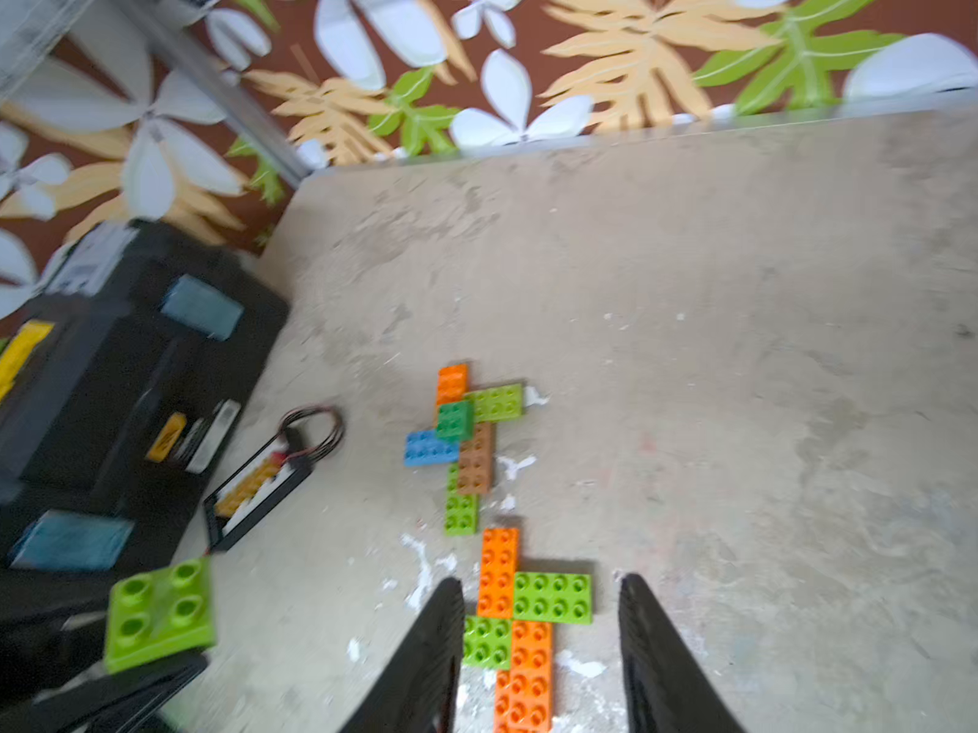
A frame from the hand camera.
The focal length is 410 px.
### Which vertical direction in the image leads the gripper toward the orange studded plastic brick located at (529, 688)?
down

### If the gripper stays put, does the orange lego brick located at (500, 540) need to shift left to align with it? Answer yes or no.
No.

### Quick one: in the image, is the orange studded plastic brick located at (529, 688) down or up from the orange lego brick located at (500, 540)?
down

